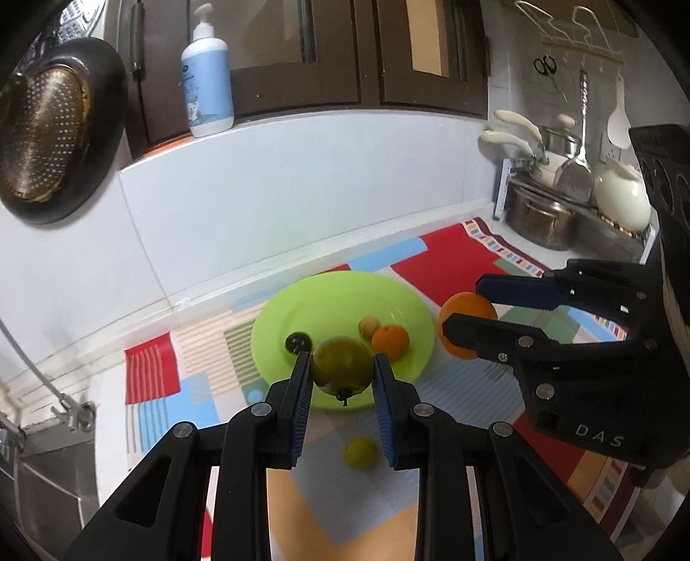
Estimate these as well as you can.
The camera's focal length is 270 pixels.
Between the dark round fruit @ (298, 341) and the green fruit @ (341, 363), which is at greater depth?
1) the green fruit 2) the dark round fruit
2) the dark round fruit

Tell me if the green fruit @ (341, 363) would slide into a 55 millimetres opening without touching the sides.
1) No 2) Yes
2) Yes

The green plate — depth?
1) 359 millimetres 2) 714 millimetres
1) 359 millimetres

